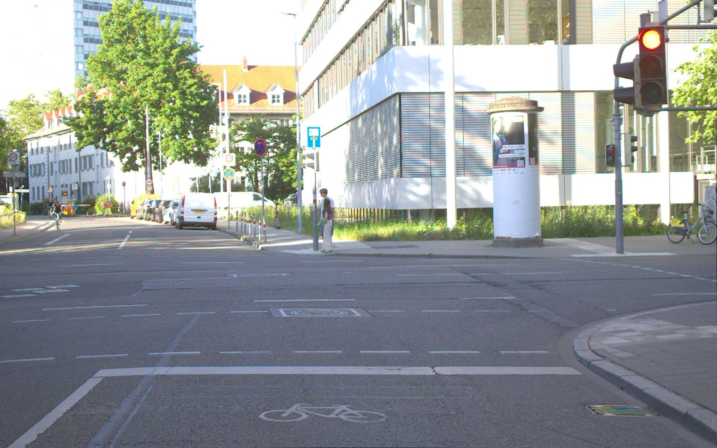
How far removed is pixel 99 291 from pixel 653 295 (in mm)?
9020

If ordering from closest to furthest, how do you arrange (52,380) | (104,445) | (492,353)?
(104,445)
(52,380)
(492,353)

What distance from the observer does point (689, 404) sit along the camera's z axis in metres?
9.48

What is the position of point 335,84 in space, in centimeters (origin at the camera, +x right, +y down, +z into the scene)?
(-122, -806, 7685)

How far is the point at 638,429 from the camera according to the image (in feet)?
29.2

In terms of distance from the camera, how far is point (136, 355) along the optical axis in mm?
12643

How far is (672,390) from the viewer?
1017cm

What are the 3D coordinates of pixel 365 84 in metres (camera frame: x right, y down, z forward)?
(0.41, -6.28, 60.07)

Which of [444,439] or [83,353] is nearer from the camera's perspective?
[444,439]

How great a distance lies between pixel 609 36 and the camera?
4777 centimetres

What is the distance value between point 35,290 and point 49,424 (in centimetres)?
1361

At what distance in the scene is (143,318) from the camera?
1635 cm

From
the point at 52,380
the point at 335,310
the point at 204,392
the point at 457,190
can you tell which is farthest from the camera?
the point at 457,190

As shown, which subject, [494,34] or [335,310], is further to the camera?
[494,34]

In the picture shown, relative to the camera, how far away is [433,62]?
46925 mm

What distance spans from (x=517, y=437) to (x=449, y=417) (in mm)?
776

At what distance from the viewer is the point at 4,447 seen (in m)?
8.15

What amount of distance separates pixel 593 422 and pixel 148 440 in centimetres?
317

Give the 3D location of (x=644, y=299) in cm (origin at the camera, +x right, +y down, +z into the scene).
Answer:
(423, 117, 1877)

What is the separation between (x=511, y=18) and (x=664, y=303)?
1395 inches

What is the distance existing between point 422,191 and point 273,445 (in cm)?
3903

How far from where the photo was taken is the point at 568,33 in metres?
51.1

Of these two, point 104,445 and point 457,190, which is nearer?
point 104,445
